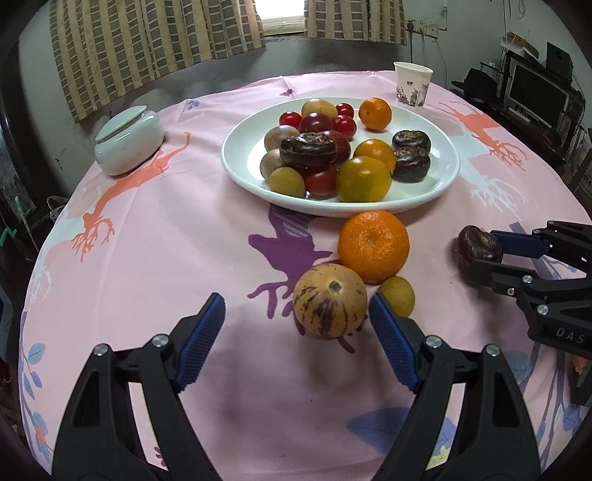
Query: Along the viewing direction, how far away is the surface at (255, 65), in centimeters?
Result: Its depth is about 75.6 centimeters.
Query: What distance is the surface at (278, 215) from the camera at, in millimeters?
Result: Estimated at 190 millimeters.
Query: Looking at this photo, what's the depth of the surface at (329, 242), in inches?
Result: 6.7 inches, roughly.
